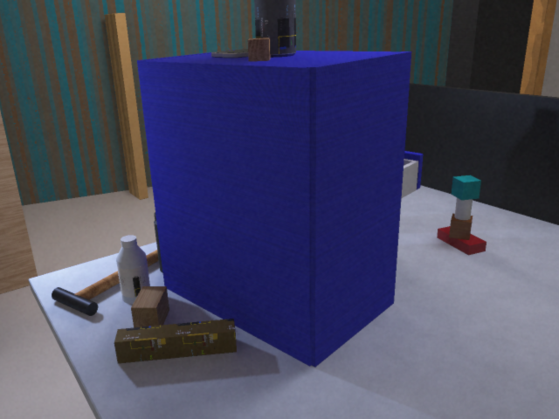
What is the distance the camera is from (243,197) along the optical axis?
0.771 m

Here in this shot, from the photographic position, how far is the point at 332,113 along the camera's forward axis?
0.662 m

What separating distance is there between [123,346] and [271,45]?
53.6 centimetres

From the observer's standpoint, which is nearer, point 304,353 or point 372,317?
point 304,353

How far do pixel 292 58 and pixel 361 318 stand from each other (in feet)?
1.462

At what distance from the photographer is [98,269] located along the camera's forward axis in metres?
1.096

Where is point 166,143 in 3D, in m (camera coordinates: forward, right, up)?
(0.864, -0.200, 0.117)

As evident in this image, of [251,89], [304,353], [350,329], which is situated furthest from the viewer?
[350,329]

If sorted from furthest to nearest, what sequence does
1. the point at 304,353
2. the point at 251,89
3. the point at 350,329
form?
the point at 350,329, the point at 304,353, the point at 251,89

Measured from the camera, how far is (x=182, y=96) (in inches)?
31.35

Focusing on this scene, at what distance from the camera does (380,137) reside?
772 mm

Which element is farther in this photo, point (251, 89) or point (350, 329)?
point (350, 329)

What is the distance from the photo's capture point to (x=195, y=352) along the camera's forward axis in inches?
31.65

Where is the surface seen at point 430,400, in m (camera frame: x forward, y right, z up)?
(0.714, 0.212, -0.269)

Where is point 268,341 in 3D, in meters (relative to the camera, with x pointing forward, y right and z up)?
(0.835, -0.019, -0.223)

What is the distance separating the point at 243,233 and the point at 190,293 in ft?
0.762

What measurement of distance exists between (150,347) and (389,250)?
0.438m

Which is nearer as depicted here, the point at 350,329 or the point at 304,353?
the point at 304,353

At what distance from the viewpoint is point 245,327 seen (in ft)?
2.842

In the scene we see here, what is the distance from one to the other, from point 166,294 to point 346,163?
0.429 meters

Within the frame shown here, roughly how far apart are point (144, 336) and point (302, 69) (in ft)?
1.586

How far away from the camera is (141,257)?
940mm

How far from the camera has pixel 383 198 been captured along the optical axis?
0.826 m
